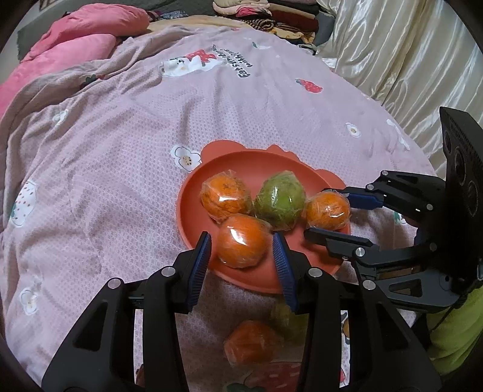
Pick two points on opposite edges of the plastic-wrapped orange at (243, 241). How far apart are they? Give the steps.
Actual span ≈ 3.9 cm
Edge pixels: (237, 268), (250, 216)
Apparent span = √((250 − 237)² + (268 − 216)²) = 54 px
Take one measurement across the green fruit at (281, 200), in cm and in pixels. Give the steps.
Actual span ≈ 3.8 cm
Edge pixels: (261, 188), (301, 212)
Apparent span = √((301 − 261)² + (212 − 188)²) = 47 px
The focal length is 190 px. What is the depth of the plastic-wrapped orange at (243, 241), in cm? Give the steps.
Distance = focal length × actual span / apparent span = 190 × 3.9 / 54 = 13.7 cm
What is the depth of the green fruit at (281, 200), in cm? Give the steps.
Distance = focal length × actual span / apparent span = 190 × 3.8 / 47 = 15.4 cm
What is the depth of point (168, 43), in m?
0.385
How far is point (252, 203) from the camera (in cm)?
15.4
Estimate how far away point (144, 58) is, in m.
0.320
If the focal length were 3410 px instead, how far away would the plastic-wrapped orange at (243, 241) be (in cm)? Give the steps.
Distance = focal length × actual span / apparent span = 3410 × 3.9 / 54 = 246.3 cm
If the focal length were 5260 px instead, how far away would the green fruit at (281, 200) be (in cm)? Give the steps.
Distance = focal length × actual span / apparent span = 5260 × 3.8 / 47 = 425.3 cm
